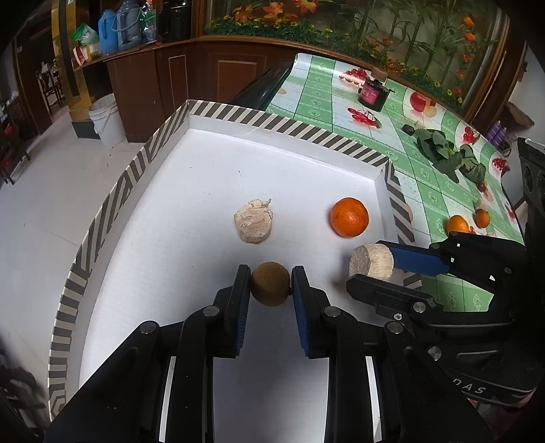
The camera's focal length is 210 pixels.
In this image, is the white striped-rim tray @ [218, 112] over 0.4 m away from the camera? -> no
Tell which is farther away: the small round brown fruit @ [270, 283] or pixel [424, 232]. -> pixel [424, 232]
